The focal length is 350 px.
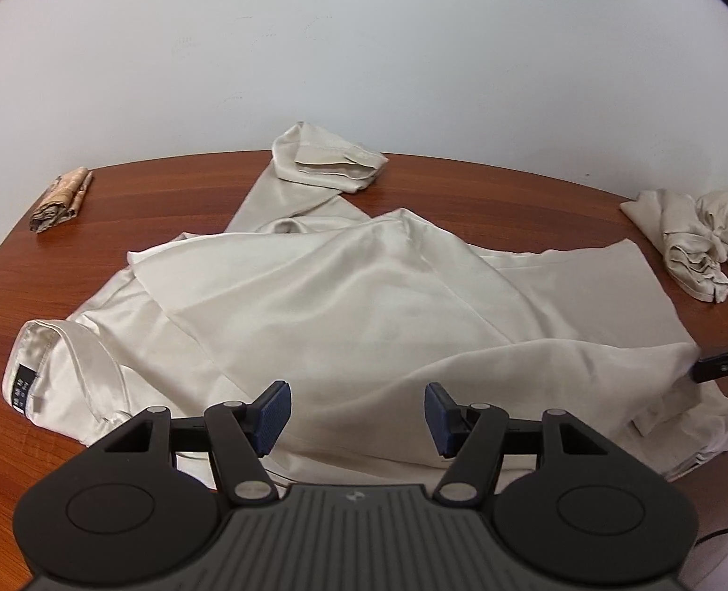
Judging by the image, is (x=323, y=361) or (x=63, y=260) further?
(x=63, y=260)

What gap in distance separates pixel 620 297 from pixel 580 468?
1.132 feet

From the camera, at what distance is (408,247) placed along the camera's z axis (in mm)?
306

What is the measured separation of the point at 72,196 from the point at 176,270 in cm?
30.4

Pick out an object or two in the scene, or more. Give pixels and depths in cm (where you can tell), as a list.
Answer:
- small patterned folded cloth (61, 200)
- pale satin shirt (348, 289): 27.2 cm
- crumpled beige garment (686, 242)

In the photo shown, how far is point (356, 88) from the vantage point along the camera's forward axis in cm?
41.2

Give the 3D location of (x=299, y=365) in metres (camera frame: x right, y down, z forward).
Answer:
(-0.044, 0.047, 0.229)

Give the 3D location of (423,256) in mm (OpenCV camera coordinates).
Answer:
(52, -35, 303)

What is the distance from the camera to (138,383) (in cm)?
19.9

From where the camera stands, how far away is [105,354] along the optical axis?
0.20 meters

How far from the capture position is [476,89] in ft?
1.34

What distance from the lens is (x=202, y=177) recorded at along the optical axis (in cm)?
41.2

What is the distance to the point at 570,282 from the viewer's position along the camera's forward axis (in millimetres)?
314

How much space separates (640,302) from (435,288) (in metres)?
0.26

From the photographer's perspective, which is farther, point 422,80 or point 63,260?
point 422,80

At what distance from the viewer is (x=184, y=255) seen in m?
0.28

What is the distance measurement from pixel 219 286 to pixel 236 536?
0.24m

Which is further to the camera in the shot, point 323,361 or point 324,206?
point 324,206
